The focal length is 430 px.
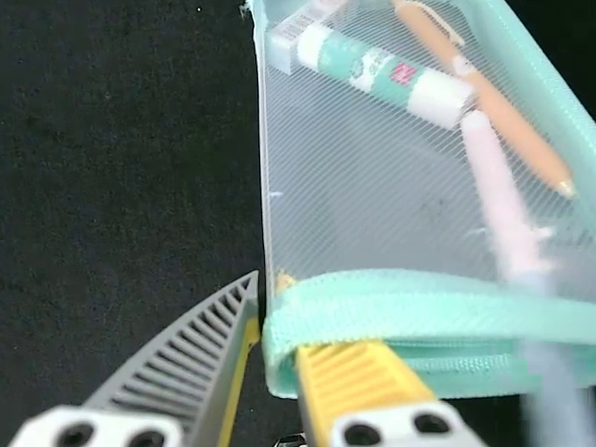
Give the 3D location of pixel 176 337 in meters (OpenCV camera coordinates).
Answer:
(-0.027, 0.026, 0.098)

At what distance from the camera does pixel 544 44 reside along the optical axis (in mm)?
240

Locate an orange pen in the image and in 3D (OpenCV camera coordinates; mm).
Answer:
(489, 92), at (86, -59, 198)

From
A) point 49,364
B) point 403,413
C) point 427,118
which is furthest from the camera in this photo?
point 49,364

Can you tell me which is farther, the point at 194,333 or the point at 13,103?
the point at 13,103

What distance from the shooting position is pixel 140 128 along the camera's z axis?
0.251 m

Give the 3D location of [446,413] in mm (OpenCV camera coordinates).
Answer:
(25, 32, 75)

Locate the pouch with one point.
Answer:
(374, 183)

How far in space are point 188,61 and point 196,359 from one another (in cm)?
19.9

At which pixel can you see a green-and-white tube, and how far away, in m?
[374, 63], 0.204 m

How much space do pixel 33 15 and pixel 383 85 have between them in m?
0.202

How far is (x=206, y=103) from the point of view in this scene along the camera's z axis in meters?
0.249

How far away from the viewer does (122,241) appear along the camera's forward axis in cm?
26.2

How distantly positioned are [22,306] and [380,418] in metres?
0.271

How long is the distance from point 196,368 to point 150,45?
0.696 ft

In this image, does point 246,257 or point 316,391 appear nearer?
point 316,391

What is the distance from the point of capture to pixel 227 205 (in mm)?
257

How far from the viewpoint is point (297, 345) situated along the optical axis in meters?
0.100

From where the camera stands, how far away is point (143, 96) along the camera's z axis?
0.815 feet

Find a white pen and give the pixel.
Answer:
(498, 196)

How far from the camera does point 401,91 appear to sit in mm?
199
